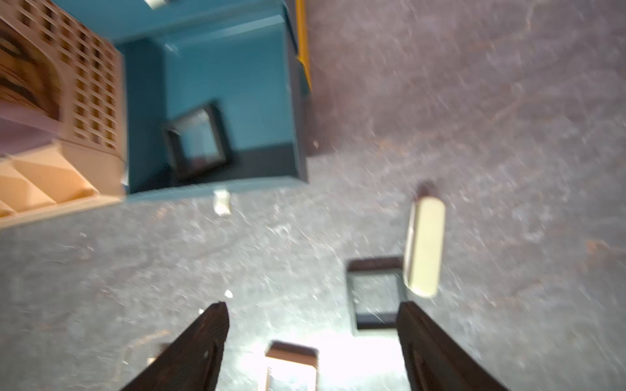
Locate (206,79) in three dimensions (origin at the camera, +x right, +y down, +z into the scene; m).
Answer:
(-0.130, -0.133, 0.278)

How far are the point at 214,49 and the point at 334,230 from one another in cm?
27.0

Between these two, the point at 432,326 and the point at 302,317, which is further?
the point at 302,317

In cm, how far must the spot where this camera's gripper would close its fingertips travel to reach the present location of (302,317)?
22.9

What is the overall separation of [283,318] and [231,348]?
0.09 metres

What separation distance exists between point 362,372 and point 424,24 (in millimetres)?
457

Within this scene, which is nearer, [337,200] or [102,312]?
[337,200]

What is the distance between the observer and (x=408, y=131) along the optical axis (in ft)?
1.00

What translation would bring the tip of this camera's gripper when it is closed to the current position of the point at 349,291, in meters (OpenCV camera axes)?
(0.051, 0.069, 0.185)

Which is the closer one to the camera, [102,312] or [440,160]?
[440,160]

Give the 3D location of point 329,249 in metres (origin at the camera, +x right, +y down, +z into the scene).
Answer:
(0.029, 0.074, 0.303)

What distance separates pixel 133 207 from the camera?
1.211ft

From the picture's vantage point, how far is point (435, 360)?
0.07m

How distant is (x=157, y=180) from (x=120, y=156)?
7.38 inches

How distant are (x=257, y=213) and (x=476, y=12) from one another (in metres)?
0.42

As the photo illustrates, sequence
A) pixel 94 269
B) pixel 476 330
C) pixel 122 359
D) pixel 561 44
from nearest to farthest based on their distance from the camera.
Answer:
pixel 476 330 → pixel 561 44 → pixel 122 359 → pixel 94 269

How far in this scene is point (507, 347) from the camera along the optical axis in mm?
251

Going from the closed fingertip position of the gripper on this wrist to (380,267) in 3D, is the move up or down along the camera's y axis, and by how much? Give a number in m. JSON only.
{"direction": "down", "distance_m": 0.042}

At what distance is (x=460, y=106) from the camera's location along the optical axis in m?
0.30

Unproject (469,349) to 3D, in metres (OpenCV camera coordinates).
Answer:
(0.190, 0.173, 0.258)

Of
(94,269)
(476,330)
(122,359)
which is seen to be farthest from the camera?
(94,269)

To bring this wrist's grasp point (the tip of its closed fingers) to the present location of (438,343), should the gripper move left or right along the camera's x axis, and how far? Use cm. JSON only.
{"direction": "right", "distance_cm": 4.0}

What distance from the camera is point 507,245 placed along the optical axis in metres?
0.27

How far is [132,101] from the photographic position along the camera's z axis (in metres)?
0.24

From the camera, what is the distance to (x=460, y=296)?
26.7 centimetres

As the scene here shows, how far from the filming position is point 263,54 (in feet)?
0.88

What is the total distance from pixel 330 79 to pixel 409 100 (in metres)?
0.12
